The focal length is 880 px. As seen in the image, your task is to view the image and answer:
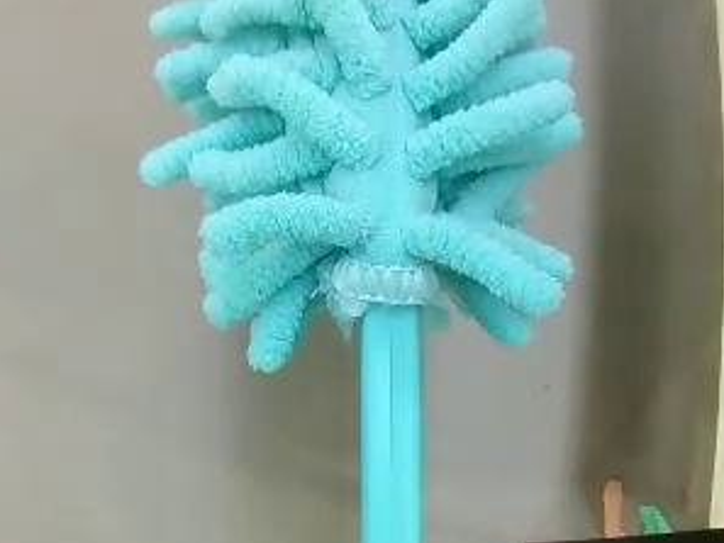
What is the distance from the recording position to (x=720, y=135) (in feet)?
0.819

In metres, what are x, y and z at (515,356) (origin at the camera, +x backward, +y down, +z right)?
(-0.387, 0.037, 0.068)

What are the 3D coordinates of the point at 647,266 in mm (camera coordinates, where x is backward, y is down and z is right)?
(-408, -5, 136)

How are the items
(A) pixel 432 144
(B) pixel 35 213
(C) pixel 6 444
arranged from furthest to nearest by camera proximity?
1. (B) pixel 35 213
2. (C) pixel 6 444
3. (A) pixel 432 144

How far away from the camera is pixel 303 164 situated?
124 millimetres

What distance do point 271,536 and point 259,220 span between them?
0.262 metres

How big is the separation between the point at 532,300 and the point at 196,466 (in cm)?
26.6

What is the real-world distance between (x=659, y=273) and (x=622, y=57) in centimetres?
12.0

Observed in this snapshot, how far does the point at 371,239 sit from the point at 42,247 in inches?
11.89

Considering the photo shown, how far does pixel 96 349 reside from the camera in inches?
14.62

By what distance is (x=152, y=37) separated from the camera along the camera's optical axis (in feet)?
1.380

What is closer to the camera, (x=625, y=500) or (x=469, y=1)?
(x=469, y=1)

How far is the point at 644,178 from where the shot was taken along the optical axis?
0.423 metres

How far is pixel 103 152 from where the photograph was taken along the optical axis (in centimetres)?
40.0

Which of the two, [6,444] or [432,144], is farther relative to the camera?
[6,444]

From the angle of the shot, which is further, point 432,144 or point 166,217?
point 166,217

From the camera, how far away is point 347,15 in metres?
0.121

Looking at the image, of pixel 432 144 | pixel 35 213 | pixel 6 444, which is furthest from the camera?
pixel 35 213

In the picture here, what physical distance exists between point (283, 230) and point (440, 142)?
0.080 ft

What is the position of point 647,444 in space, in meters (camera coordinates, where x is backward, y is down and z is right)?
(-0.381, 0.076, 0.130)

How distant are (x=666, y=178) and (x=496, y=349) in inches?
5.11

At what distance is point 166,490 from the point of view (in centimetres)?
35.6

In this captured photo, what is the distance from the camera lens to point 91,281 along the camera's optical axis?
38.1cm
